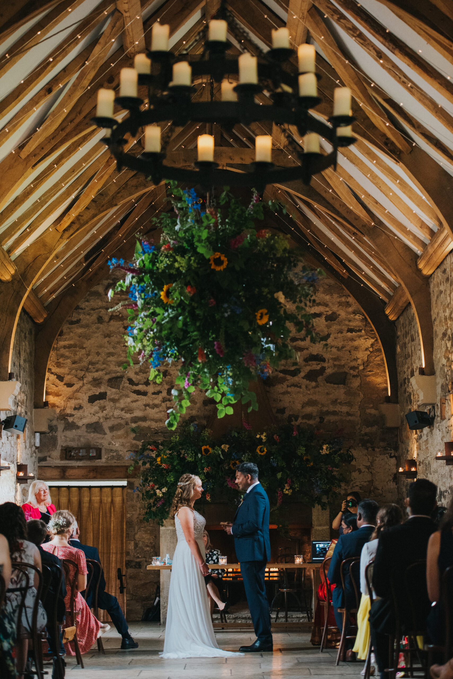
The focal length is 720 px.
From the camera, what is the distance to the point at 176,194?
3.92 metres

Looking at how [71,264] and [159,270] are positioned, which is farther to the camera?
[71,264]

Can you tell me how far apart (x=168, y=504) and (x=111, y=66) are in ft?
17.4

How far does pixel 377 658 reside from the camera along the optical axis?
3967mm

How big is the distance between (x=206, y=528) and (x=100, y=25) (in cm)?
653

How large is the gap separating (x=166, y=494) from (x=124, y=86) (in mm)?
6836

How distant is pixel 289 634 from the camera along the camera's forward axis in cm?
782

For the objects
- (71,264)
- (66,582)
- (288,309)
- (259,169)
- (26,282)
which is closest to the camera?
(259,169)

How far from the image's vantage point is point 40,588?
409 cm

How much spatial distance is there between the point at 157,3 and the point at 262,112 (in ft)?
13.9

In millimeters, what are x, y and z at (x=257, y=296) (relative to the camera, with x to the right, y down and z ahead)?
(153, -208, 3527)

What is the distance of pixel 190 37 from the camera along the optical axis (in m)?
7.35

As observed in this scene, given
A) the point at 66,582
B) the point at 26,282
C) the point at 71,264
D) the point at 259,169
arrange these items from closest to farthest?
the point at 259,169 → the point at 66,582 → the point at 26,282 → the point at 71,264

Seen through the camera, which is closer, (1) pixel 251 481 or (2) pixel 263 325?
(2) pixel 263 325

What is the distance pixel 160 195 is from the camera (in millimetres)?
10055

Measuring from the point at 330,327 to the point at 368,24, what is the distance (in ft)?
18.4

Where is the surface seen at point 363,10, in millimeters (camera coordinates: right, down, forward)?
(1027, -2468, 5422)

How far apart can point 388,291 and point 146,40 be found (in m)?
4.70

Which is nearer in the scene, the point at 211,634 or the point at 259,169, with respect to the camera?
the point at 259,169

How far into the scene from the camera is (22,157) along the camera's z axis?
20.6ft

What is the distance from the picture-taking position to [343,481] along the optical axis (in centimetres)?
948

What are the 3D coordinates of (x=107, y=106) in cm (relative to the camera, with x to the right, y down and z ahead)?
(-51, -99, 308)

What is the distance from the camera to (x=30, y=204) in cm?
745
